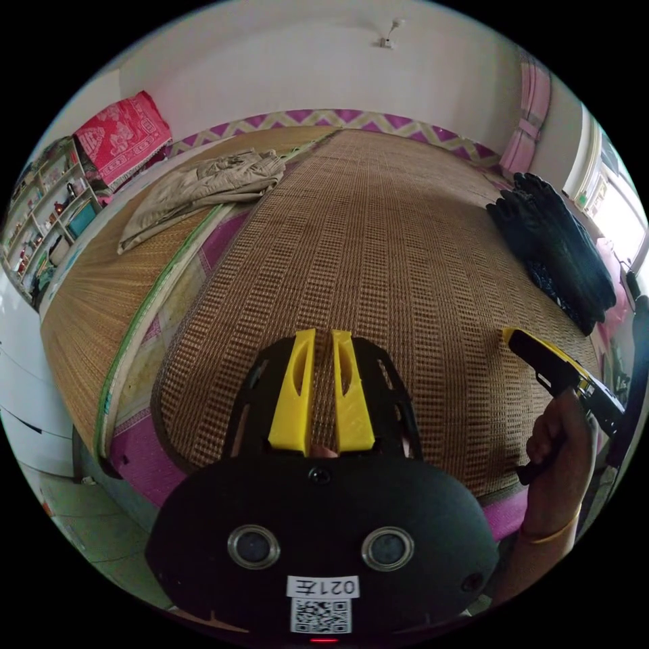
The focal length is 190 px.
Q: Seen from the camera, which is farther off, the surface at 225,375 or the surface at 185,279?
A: surface at 185,279
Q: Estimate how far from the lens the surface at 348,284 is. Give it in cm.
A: 24.0
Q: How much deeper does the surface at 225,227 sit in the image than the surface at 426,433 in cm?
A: 15.8
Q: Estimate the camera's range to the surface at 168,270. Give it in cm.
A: 24.2
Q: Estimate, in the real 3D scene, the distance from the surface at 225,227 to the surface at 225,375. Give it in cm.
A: 30.5
